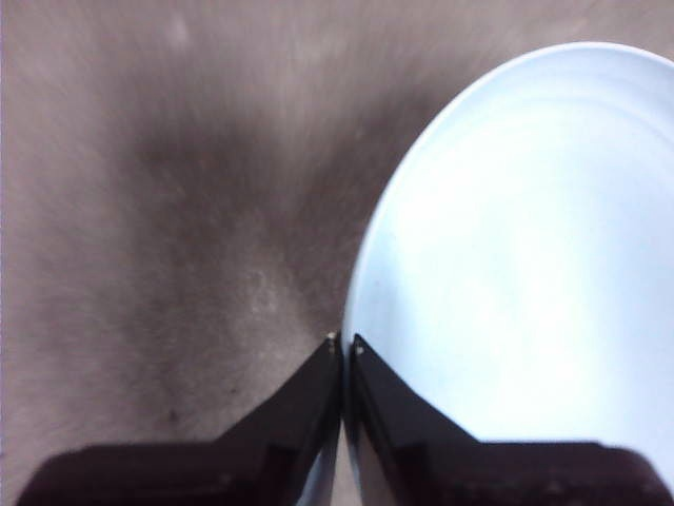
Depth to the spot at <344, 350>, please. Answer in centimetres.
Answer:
11.9 centimetres.
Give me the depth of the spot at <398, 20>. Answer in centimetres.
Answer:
Close to 30.3 centimetres.
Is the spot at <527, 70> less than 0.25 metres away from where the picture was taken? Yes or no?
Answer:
yes
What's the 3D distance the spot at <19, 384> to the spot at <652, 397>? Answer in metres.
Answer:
Best guess: 0.269 metres.
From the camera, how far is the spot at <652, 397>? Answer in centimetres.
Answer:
Depth: 18.9 centimetres.
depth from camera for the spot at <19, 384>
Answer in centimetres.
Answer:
Depth: 21.7 centimetres.
